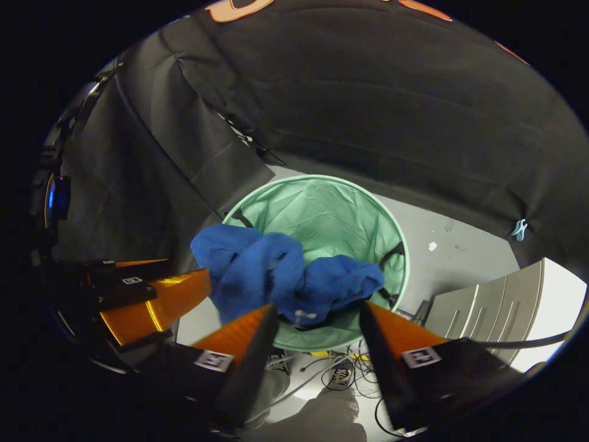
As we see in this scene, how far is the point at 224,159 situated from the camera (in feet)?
2.857

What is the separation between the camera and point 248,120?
0.837 meters

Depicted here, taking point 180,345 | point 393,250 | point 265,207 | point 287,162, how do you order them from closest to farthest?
point 180,345 < point 393,250 < point 265,207 < point 287,162

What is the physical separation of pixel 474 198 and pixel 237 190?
3.848ft

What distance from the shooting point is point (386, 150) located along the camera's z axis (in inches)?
27.45

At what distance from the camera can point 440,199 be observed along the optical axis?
77.0 centimetres

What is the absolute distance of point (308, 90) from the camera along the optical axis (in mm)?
586

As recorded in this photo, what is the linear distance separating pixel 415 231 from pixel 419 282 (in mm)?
293

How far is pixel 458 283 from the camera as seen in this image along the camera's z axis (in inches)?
28.08

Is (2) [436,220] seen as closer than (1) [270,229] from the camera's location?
No

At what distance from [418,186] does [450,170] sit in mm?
197

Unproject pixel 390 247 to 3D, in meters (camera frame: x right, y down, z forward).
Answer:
(0.210, 0.066, 0.392)

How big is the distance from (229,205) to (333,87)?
0.745 m

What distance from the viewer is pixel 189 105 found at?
68.0 centimetres

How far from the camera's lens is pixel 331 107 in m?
0.622

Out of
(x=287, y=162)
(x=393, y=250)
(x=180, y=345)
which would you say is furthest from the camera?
(x=287, y=162)

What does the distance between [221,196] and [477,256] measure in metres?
1.430

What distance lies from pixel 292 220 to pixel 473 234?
1.047 metres

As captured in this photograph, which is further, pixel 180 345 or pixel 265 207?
pixel 265 207

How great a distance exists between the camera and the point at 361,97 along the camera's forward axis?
528 millimetres

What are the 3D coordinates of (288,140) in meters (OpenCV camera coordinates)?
(-0.036, -0.439, 0.876)

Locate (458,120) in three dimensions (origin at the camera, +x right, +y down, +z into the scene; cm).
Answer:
(53.2, -39.7, 40.3)

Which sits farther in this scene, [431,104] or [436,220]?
[436,220]
